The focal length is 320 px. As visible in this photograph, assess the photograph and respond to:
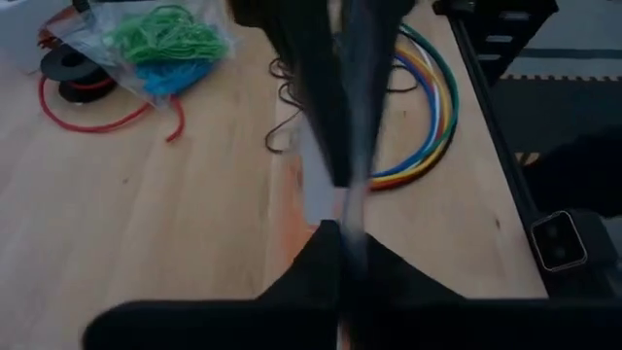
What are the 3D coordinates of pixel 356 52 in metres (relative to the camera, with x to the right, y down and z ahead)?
(0.012, -0.034, 0.086)

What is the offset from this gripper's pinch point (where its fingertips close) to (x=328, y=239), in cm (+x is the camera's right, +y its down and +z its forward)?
(-0.6, -0.2, -2.2)

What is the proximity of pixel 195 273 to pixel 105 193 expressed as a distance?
0.128 meters

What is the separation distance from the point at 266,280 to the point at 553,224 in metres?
0.251

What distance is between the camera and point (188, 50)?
36.6cm

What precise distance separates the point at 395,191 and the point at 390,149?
0.052 m

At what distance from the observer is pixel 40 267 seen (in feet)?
0.883

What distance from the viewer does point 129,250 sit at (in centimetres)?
27.9

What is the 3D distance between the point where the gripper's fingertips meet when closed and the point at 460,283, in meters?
0.218

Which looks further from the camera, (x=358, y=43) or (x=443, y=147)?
(x=443, y=147)

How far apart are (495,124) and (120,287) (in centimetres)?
42.4

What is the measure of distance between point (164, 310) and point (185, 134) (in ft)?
1.123

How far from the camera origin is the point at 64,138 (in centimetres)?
33.9

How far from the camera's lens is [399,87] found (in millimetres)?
396

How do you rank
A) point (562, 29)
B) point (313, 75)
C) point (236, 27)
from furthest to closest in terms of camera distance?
1. point (562, 29)
2. point (236, 27)
3. point (313, 75)

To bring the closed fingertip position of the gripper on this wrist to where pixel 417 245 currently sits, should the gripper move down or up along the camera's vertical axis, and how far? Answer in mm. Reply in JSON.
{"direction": "down", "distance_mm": 44}

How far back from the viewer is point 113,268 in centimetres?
27.1

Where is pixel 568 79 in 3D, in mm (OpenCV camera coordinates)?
(1232, -475, 1502)

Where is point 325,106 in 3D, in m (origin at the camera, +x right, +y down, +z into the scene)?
(0.003, -0.020, 0.087)

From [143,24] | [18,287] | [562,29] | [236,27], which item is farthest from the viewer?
[562,29]

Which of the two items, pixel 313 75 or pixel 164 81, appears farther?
pixel 164 81

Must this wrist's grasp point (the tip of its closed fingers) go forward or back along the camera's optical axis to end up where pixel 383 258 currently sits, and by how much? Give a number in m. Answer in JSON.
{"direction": "back", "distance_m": 0.034}

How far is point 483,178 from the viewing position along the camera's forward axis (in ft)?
1.091

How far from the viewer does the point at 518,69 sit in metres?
1.530

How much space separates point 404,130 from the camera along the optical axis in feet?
1.183

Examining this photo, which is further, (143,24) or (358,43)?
(143,24)

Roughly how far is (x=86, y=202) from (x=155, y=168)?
0.069m
